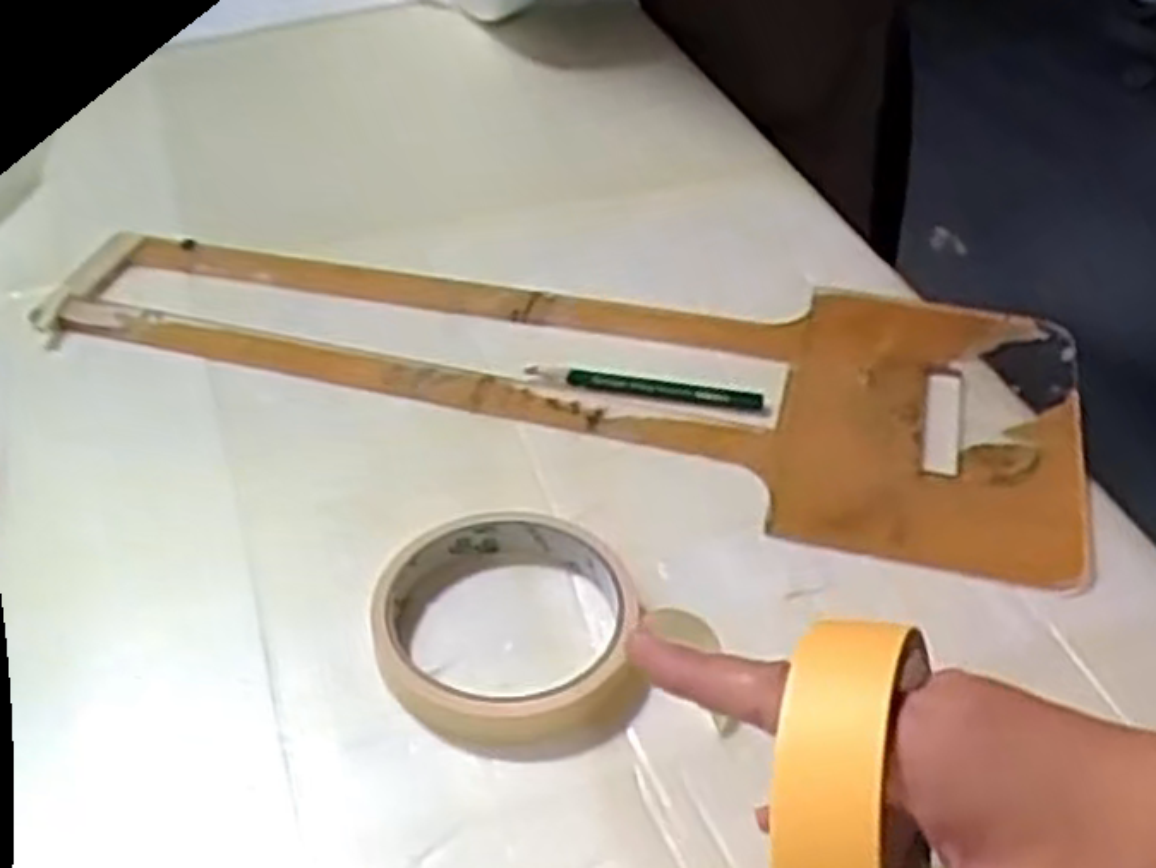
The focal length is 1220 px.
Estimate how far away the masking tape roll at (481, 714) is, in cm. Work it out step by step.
Edge pixels: (370, 618), (639, 618)
Actual span ≈ 9.4 cm
Span in the image = 639 - 370 = 269 px
Depth = focal length · actual span / span in the image = 1220 · 9.4 / 269 = 42.6 cm
